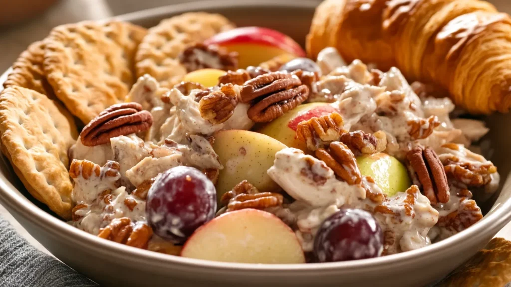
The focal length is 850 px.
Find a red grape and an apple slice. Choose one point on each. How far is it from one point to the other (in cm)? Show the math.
Red grape: pixel (180, 203), depth ≈ 34.1 cm
Apple slice: pixel (245, 240), depth ≈ 33.8 cm
Gap in the image plane ≈ 3.0 cm
Depth gap = 34.1 - 33.8 = 0.3 cm
Straight-line distance = √(gap in the image plane² + depth gap²) = √(3.0² + 0.3²) = 3.0 cm
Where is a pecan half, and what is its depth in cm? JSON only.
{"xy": [116, 124], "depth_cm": 39.4}
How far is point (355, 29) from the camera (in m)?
0.49
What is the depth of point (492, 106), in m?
0.44
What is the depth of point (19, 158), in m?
0.38
